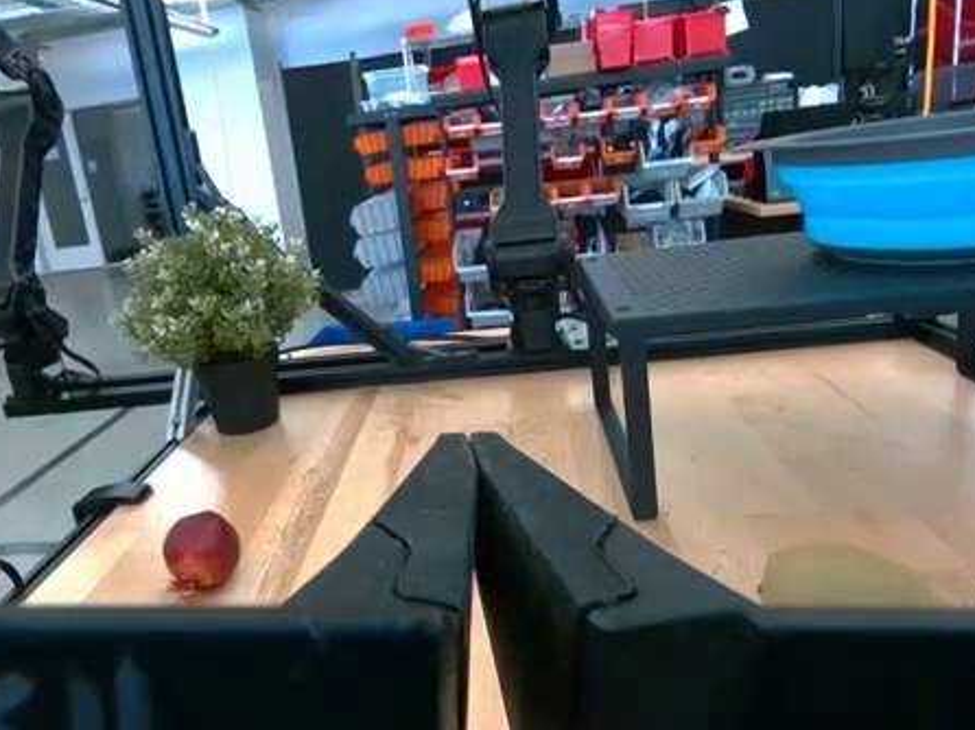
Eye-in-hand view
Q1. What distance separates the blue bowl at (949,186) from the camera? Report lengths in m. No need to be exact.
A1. 0.40 m.

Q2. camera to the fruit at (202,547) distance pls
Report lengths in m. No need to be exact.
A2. 0.43 m.

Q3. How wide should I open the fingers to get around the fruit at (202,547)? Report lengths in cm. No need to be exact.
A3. 4 cm.

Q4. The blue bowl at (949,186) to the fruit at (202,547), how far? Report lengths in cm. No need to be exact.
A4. 49 cm.

